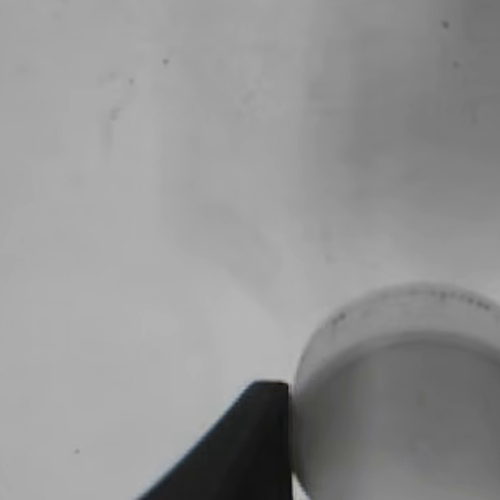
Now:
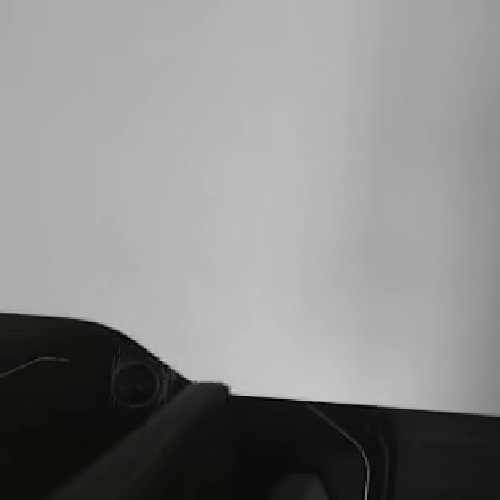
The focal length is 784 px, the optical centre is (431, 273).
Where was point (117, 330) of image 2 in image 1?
out of view
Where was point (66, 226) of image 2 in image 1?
out of view
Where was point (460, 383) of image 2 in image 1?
out of view
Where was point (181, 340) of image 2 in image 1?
out of view
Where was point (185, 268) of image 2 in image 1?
out of view
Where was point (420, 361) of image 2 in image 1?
out of view
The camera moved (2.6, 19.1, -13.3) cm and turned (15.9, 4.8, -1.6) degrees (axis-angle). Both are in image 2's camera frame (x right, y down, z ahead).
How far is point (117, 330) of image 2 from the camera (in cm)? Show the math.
In image 1: out of view, so can't triangulate
Depth by eye ≈ 30.6 cm
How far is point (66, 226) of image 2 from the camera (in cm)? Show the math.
In image 1: out of view, so can't triangulate
Depth by eye ≈ 30.3 cm
